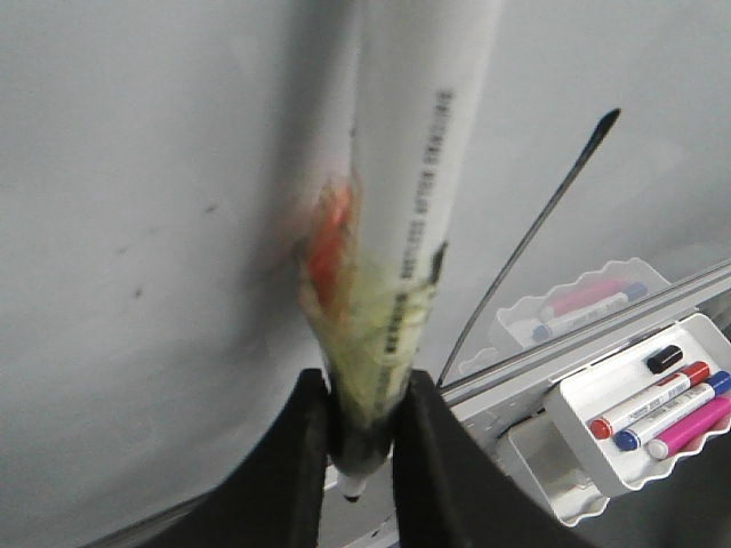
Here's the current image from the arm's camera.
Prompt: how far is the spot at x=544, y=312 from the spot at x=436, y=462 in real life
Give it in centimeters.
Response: That's roughly 16.6 centimeters.

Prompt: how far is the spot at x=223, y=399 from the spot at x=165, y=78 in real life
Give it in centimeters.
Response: That's roughly 9.6 centimeters.

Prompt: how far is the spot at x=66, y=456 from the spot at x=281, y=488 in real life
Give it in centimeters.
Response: That's roughly 7.9 centimeters.

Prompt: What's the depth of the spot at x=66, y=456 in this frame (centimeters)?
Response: 12.6 centimeters.

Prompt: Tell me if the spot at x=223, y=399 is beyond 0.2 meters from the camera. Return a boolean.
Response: False

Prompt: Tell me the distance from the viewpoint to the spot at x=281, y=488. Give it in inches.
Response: Maybe 2.8 inches.

